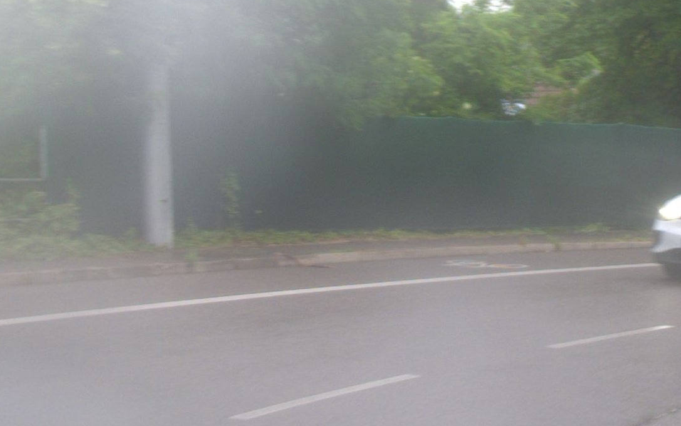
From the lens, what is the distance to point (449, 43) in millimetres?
34187

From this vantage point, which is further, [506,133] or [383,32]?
[506,133]

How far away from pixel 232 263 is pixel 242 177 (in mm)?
3076

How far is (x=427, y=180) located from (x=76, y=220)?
27.4 feet

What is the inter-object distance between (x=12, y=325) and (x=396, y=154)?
46.3ft

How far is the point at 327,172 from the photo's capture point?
30.0m

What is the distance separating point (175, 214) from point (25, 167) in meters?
1.94

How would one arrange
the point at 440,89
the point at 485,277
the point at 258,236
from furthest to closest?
the point at 440,89 → the point at 258,236 → the point at 485,277

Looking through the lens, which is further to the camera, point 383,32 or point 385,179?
point 385,179

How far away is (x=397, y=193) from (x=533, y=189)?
150 inches

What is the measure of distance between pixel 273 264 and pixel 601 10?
15855 millimetres

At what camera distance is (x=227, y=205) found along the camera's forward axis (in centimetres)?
2773

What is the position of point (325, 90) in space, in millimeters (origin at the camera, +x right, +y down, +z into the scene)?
(-200, -1685, 29742)

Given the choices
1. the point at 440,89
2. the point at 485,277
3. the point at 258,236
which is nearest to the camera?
the point at 485,277

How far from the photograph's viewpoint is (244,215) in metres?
28.1

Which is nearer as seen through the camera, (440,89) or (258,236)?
(258,236)

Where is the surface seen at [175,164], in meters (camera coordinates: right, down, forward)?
(-2.00, -0.58, 26.03)

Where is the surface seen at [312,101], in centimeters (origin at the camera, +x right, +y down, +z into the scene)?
(-39, -152, 2973)

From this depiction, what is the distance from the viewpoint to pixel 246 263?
25.3 metres

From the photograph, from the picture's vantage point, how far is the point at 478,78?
110ft

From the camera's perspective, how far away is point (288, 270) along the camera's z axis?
2534 centimetres

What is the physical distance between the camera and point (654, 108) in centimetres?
4158

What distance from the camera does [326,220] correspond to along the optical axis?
2972 cm
